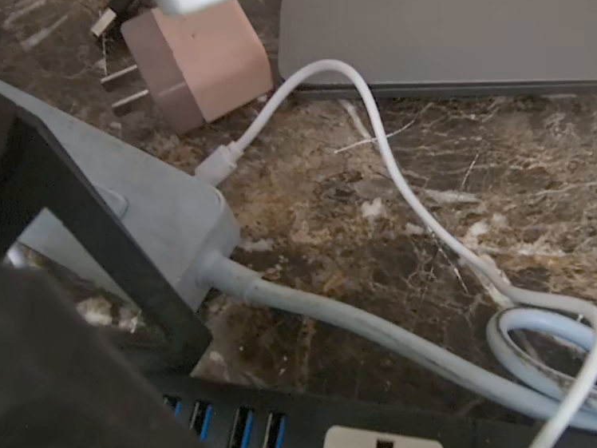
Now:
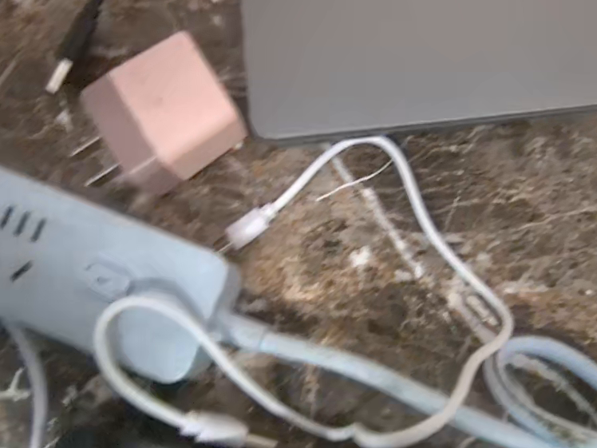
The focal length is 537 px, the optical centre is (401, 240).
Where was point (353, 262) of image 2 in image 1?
[365, 212]
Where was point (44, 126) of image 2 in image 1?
[82, 69]
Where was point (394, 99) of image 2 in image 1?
[418, 60]
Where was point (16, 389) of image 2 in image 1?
out of view
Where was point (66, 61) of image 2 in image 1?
[112, 11]
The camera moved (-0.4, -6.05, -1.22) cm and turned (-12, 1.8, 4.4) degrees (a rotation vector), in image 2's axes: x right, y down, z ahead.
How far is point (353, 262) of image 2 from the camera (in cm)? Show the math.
Same point in image 1: (365, 212)
Lens distortion: small
Corrected for the turn = (365, 212) rotated by (12, -1.8, -4.4) degrees = (340, 100)
Shift in y = 100 − 262 = -162 px
Pixels from centre = 100 − 240 = -140 px
Depth = (focal length × move down − pixels from centre × move ahead) / shift = (537 × (-6.05) − (-140) × (-1.22)) / (-162) = (-3248.85 − 170.8) / (-162) = -3419.65 / (-162) = 21.1 cm
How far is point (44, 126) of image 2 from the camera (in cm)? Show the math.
Same point in image 1: (82, 69)
Lens distortion: small, but non-square pixels can throw off triangulation
Depth by eye ≈ 22.3 cm
